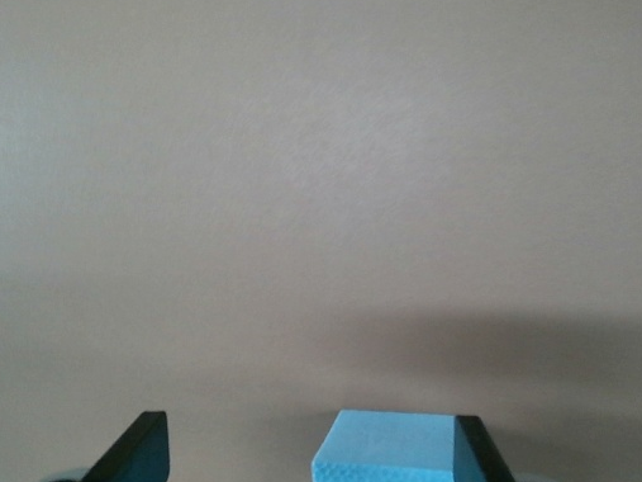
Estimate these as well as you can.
the blue block @ x=385, y=480 z-depth ... 195 millimetres
greater camera distance (the spot at pixel x=559, y=298, the spot at pixel x=88, y=78) ... the spot at pixel x=88, y=78
straight-line distance the spot at pixel x=88, y=78 to the blue block @ x=385, y=480 ... 266 millimetres
the spot at pixel x=266, y=357 z distance from camera ... 269 millimetres
depth to the spot at pixel x=410, y=66 ... 247 millimetres
